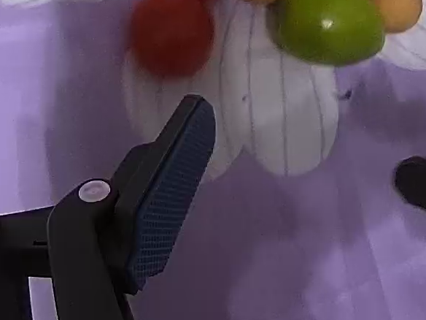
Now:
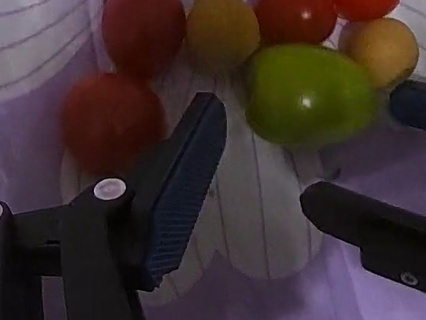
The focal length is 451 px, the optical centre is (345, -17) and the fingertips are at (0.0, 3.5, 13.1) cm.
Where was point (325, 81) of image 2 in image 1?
[344, 11]
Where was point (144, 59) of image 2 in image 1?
out of view
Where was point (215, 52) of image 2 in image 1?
out of view
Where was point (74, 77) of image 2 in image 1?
out of view
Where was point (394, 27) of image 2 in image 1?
out of view
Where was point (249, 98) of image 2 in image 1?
[280, 22]
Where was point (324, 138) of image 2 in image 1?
[338, 60]
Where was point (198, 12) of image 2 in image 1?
out of view
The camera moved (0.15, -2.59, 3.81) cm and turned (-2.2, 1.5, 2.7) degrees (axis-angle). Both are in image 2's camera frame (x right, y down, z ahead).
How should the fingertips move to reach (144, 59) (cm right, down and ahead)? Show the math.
Same point in image 1: out of view, so can't triangulate
Depth ~ 12.1 cm
Right of the camera ~ -5.9 cm
Down from the camera ~ 2.2 cm
From the fingertips = (right, down, depth) - fingertips = (-5.9, 2.2, 12.1) - (0.0, 3.5, 13.1) = (-5.9, -1.3, -1.0) cm
Is that point where the fingertips would close? no
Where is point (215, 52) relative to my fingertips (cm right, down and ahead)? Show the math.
Same point in image 1: out of view, so can't triangulate
Depth ~ 13.2 cm
Right of the camera = (x - centre x) * depth / focal length = (215 - 345) * 13.2 / 451 = -3.8 cm
Down from the camera = (y - centre y) * depth / focal length = (52 - (-17)) * 13.2 / 451 = 2.0 cm
From the fingertips = (right, down, depth) - fingertips = (-3.8, 2.0, 13.2) - (0.0, 3.5, 13.1) = (-3.8, -1.5, 0.1) cm
Is that point where the fingertips would close? maybe
